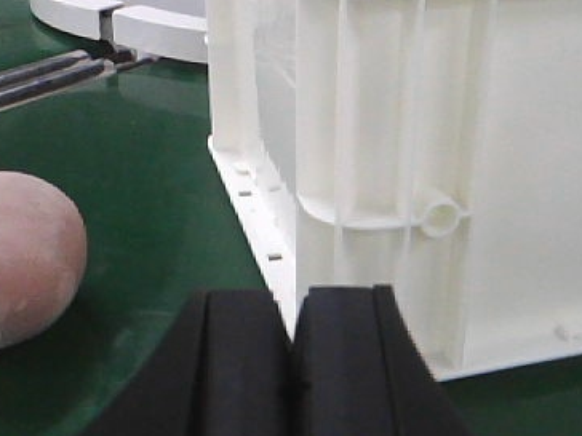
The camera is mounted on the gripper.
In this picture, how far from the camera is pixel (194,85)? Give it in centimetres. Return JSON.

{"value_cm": 68.5}

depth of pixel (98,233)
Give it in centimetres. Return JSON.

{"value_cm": 46.3}

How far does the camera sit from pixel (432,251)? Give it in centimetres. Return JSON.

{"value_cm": 32.3}

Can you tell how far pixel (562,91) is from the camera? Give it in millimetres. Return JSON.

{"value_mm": 300}

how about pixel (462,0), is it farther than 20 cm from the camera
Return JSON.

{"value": true}

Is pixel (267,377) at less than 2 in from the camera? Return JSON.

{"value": false}

